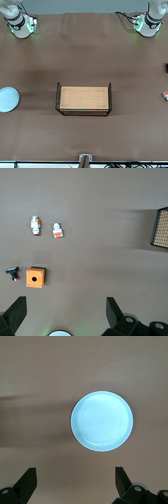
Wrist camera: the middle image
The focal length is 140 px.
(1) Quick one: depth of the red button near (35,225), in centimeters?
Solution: 56.8 cm
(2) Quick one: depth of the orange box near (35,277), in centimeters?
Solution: 58.1 cm
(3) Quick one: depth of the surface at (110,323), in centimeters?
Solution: 13.5 cm
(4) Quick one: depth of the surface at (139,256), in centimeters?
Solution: 64.3 cm
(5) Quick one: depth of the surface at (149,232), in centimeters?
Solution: 62.6 cm
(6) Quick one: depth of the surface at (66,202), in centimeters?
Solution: 59.2 cm
